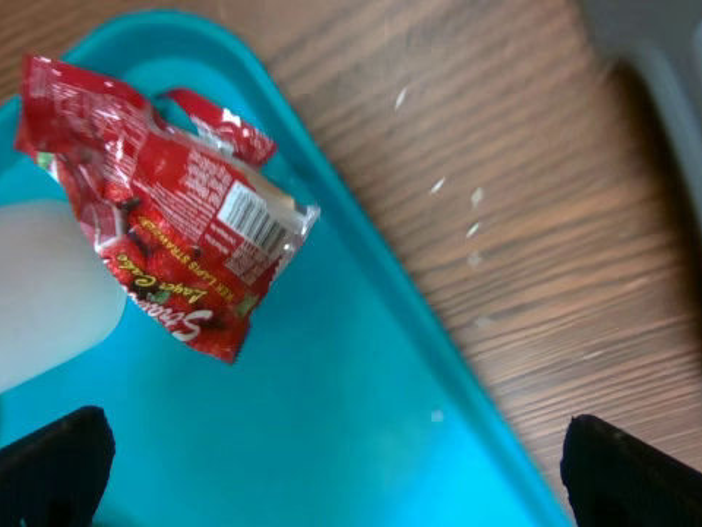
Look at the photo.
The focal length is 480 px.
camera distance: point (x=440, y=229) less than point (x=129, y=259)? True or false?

false

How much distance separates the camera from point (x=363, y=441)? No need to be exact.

about 233 millimetres

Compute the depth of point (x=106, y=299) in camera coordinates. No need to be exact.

about 203 millimetres

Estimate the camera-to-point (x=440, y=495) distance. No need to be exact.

about 239 millimetres

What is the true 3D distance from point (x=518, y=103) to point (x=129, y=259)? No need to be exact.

about 169 millimetres

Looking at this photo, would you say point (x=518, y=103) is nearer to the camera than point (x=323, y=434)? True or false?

true

